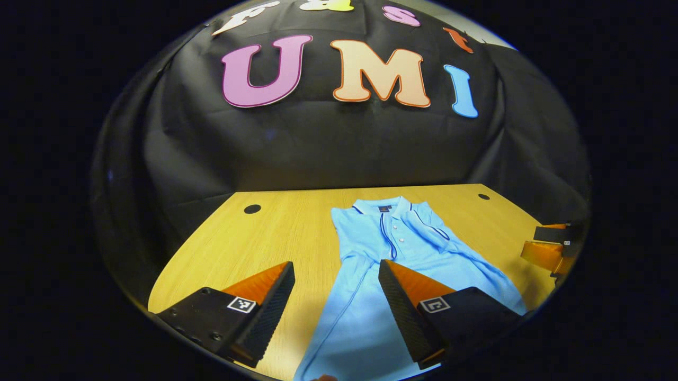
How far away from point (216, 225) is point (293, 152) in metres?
0.326

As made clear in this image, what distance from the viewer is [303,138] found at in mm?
459

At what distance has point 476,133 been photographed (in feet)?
1.531

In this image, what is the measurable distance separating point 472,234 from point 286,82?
0.661 meters

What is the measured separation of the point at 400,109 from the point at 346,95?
0.171m

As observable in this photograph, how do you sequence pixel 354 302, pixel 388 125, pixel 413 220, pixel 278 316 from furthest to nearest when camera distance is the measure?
pixel 388 125, pixel 413 220, pixel 354 302, pixel 278 316

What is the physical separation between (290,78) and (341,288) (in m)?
0.563

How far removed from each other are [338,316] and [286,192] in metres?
0.448

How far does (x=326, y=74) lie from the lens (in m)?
0.367

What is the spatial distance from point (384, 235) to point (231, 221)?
378 mm

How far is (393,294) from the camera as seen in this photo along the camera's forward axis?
97 mm

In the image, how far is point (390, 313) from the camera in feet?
0.548

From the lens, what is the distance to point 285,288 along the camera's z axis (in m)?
0.105

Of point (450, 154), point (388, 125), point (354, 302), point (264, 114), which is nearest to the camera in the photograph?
point (354, 302)

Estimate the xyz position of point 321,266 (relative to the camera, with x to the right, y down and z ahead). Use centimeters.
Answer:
(-2.9, 14.1, 26.3)

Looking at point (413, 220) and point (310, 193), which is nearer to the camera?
point (413, 220)

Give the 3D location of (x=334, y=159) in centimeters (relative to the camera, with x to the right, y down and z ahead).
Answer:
(-1.3, -11.7, 50.5)

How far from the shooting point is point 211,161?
449mm

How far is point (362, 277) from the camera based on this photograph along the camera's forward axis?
0.225 meters

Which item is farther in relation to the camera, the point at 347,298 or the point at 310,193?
the point at 310,193

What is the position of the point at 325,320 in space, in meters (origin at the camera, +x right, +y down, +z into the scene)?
(-0.017, 0.188, 0.160)

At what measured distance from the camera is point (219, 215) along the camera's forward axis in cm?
40.2

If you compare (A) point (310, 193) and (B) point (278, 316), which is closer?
(B) point (278, 316)
